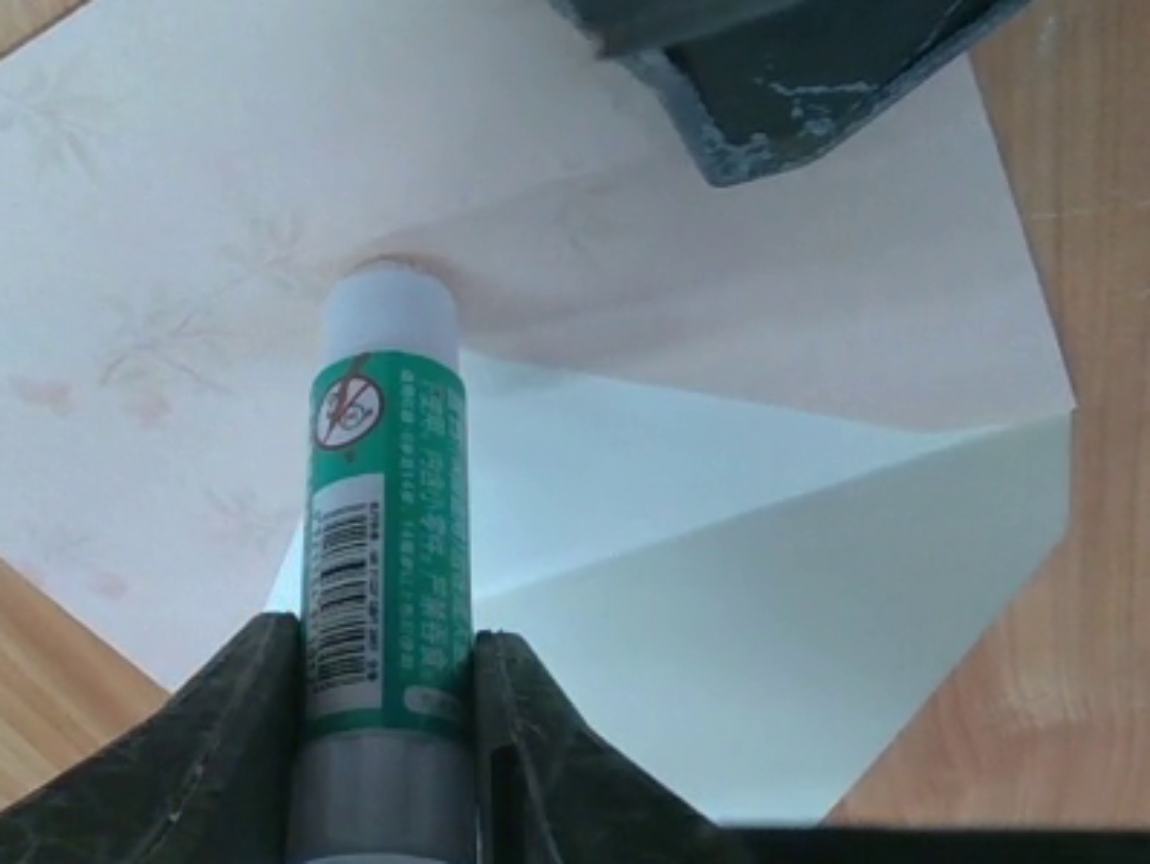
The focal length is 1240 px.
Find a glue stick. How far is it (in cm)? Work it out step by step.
Position in the image: (382, 761)
Opposite edges: (304, 579), (469, 579)
Apparent size = 469 − 304 = 165 px
Real size ≈ 1.8 cm
Distance from the camera = focal length × real size ÷ apparent size = 1240 × 1.8 ÷ 165 = 13.5 cm
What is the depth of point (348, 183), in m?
0.15
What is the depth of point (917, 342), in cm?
16.6
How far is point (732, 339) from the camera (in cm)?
16.8
